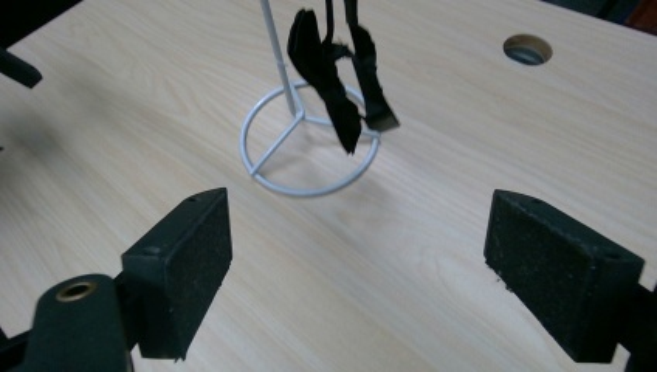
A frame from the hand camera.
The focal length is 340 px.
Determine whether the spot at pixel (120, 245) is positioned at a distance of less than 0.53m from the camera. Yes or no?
Yes

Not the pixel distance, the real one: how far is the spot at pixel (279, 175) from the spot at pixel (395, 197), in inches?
Approx. 4.3in

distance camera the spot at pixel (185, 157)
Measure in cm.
Approx. 33.7cm

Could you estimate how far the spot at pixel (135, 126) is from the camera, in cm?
Approx. 36.3cm

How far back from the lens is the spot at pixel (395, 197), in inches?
Approx. 11.5in

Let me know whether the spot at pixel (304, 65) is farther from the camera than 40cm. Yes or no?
No

